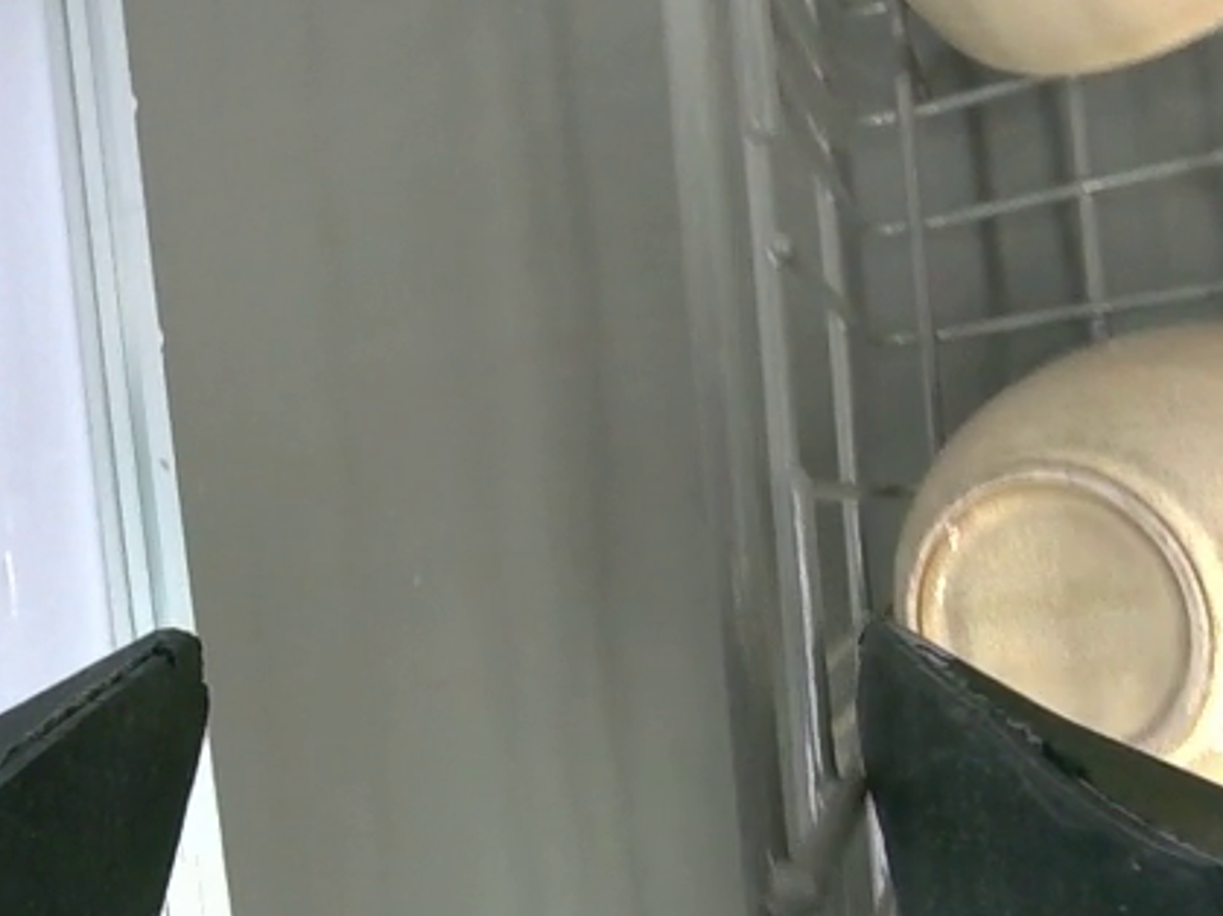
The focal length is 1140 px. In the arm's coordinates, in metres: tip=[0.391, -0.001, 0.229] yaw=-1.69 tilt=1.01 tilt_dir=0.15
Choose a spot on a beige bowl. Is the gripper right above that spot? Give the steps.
Beige bowl: pixel (1116, 593)
Going straight down, the gripper lands at: (812, 622)
Offset right in the picture ≈ 0.075 m
Offset up in the picture ≈ 0.008 m
Picture right, in the arm's axes = (cos(yaw), sin(yaw)) = (cos(-1.69), sin(-1.69)) = (-0.119, -0.993)
Picture up, in the arm's axes = (-sin(yaw), cos(yaw)) = (0.993, -0.119)
Move = offset right · picture right + offset up · picture up = 0.075 · (-0.119, -0.993) + 0.008 · (0.993, -0.119) = (-0.001, -0.075) m
Goal = tip + move = (0.391, -0.001) + (-0.001, -0.075) = (0.390, -0.076) m
Distance to move = √((-0.001)² + (-0.075)²) = 0.075 m
Lined up (within 0.02 m)? 0.075 ≥ 0.02, so no
